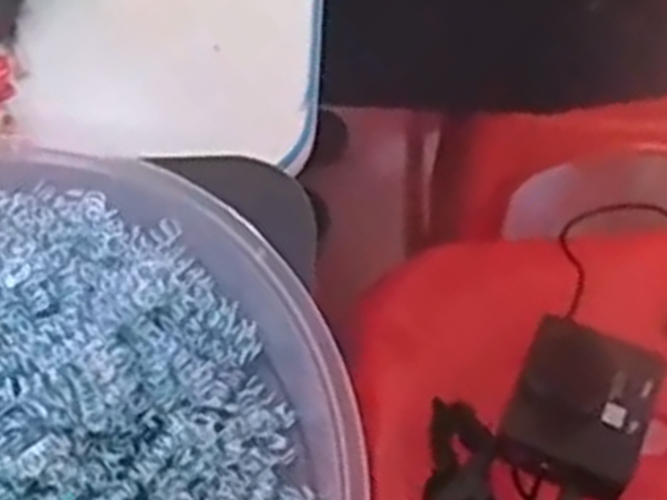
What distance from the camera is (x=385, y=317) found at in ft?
2.101

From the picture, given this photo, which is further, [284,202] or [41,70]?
[41,70]

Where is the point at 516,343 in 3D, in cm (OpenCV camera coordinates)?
(10.5, 5.4, 62.7)

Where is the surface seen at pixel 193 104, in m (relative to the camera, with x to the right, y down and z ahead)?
(-0.067, -0.069, 0.520)

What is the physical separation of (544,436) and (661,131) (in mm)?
311

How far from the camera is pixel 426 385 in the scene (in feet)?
2.063

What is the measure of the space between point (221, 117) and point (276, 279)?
0.218 metres

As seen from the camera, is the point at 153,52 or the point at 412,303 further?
the point at 412,303

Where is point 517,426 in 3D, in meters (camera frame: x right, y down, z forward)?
(0.097, 0.093, 0.576)

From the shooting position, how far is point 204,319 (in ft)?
1.080

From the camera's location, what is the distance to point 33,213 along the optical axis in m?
0.339

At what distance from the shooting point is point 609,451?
1.855 ft

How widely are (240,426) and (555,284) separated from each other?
35.8 cm

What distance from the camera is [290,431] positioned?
0.320m

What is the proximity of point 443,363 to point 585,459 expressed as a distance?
102 millimetres

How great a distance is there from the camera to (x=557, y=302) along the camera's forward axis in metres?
0.630

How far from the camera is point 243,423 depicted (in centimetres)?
31.4

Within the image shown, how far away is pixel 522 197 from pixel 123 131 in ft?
2.251

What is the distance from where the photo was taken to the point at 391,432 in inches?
24.79

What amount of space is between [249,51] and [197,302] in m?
0.231

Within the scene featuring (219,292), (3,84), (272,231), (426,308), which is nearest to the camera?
(219,292)

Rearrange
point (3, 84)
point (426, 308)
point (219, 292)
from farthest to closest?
point (426, 308)
point (3, 84)
point (219, 292)
